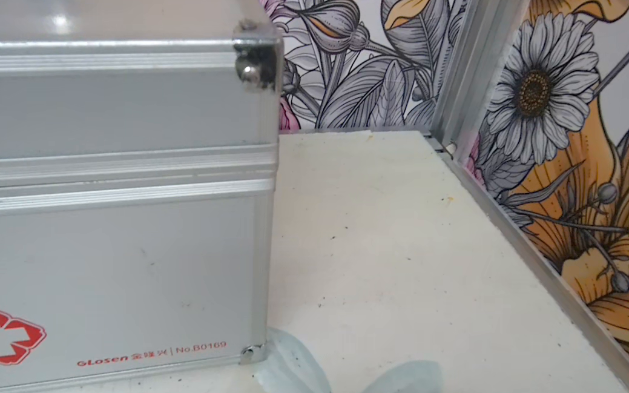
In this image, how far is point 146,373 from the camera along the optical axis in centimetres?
19.9

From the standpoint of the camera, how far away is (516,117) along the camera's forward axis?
440 mm

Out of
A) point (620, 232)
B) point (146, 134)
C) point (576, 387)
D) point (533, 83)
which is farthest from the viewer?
point (533, 83)

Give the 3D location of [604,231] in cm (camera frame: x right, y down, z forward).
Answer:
(22.3, 2.9, 34.7)

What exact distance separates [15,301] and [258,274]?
10.2cm

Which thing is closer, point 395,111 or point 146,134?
point 146,134

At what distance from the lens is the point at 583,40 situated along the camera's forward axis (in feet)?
1.22

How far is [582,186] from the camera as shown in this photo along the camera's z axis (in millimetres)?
368

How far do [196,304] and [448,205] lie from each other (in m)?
0.25

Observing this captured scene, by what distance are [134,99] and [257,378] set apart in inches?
5.98

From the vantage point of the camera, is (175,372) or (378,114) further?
(378,114)

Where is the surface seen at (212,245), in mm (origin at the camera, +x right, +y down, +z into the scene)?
(-43, 20, 163)

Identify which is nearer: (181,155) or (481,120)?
(181,155)

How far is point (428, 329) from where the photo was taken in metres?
0.26

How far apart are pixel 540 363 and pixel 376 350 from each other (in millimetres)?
97

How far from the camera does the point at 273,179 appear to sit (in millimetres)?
156

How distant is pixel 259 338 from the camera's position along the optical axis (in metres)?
0.21

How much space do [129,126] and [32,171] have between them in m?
0.04

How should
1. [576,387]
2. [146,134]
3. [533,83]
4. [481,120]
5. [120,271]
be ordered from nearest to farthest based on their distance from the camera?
[146,134] < [120,271] < [576,387] < [533,83] < [481,120]

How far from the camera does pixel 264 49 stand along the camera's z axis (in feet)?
0.43

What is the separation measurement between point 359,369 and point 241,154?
14.4cm

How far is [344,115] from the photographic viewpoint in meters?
0.49

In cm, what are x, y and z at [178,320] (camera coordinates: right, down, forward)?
(-6.6, 5.6, 18.4)
